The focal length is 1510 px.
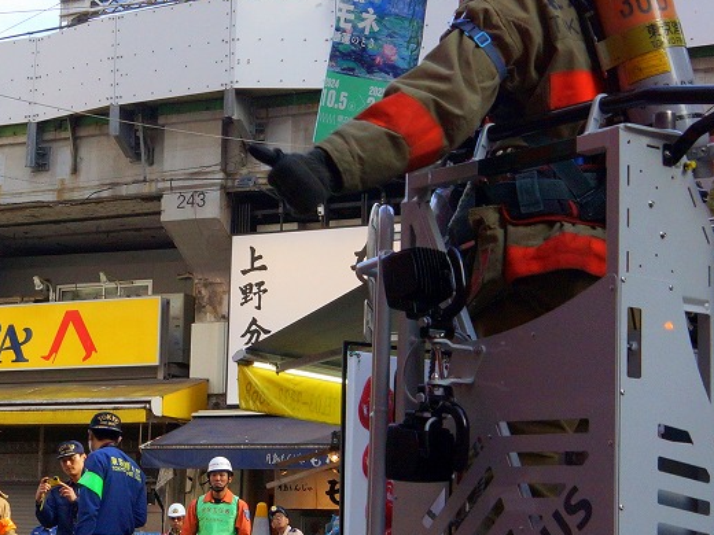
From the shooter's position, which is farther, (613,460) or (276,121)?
(276,121)

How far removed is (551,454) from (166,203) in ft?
67.0

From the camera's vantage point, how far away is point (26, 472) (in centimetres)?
2529

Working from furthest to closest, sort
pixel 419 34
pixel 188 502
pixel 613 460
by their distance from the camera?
pixel 188 502 → pixel 419 34 → pixel 613 460

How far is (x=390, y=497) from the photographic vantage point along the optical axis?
383 centimetres

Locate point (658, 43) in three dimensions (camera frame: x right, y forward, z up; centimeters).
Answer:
(75, 381, 56)

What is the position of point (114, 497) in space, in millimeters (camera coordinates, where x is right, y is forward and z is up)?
(-1628, 10039, -1544)

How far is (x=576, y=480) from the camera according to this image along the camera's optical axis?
320cm

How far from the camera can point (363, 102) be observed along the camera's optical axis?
1169cm

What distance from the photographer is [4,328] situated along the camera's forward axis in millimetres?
25130

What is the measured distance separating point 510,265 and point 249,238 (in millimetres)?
19497

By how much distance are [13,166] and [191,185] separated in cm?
366

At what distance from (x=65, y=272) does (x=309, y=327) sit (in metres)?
18.0

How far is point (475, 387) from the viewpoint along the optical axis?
11.5ft

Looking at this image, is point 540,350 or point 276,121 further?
point 276,121

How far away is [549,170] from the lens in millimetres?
3573

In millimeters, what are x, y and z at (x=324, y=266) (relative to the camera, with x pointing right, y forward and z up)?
(-483, 22425, 9)

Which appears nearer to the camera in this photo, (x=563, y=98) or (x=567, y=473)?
(x=567, y=473)

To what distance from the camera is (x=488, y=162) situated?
3674 millimetres

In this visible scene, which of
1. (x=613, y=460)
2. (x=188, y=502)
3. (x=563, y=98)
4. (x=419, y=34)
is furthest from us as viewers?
(x=188, y=502)

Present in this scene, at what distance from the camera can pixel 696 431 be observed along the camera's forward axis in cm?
328

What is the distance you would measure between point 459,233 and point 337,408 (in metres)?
7.24

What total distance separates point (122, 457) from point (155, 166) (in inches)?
550
